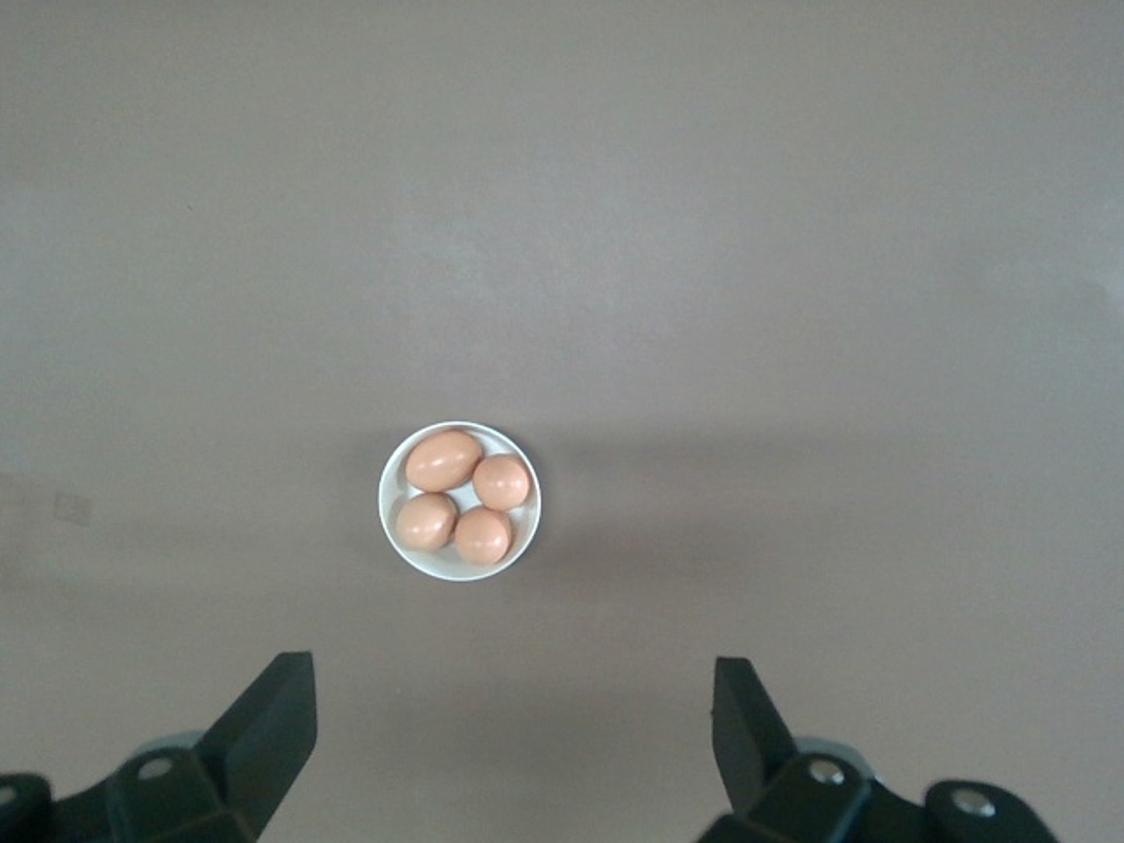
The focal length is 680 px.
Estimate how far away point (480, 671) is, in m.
0.557
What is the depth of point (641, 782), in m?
0.565
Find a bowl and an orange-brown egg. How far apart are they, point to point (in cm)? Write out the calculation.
Bowl: pixel (443, 562), depth ≈ 50.7 cm
Orange-brown egg: pixel (501, 478), depth ≈ 49.0 cm
Difference in the image plane ≈ 7.8 cm
Depth difference = 50.7 - 49.0 = 1.7 cm
Straight-line distance = √(difference in the image plane² + depth difference²) = √(7.8² + 1.7²) = 8.0 cm
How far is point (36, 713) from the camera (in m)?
0.565
